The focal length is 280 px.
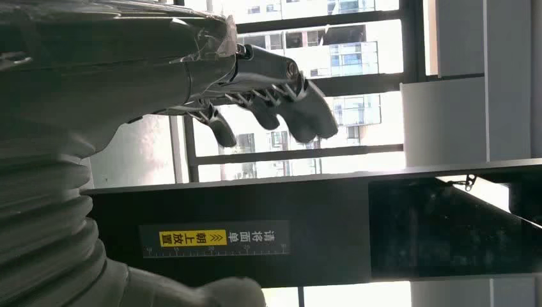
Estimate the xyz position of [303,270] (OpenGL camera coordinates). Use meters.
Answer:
(0.039, -0.144, -0.334)

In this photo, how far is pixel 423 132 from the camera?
65.87 inches

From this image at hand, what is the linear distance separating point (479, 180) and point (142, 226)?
407mm

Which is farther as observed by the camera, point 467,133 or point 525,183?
point 467,133

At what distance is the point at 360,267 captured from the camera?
0.328m

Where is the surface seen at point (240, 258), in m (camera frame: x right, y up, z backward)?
(-0.039, -0.132, -0.339)

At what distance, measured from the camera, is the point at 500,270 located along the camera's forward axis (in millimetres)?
314

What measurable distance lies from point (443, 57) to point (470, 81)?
0.716 feet

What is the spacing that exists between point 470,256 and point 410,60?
1.733m

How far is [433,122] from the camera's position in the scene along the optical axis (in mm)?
1662

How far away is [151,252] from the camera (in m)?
0.347

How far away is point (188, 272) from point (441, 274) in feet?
1.000

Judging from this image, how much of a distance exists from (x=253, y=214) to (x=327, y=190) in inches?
3.70

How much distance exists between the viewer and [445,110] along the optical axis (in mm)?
1647

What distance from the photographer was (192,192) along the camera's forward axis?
33.9 cm

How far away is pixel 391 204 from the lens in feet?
1.054

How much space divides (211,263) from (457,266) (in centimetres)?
29.3

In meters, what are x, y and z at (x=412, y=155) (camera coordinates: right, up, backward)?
(0.869, -0.023, -1.686)

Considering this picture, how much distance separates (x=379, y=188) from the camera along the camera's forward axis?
1.055 ft

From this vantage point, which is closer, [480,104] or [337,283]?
[337,283]
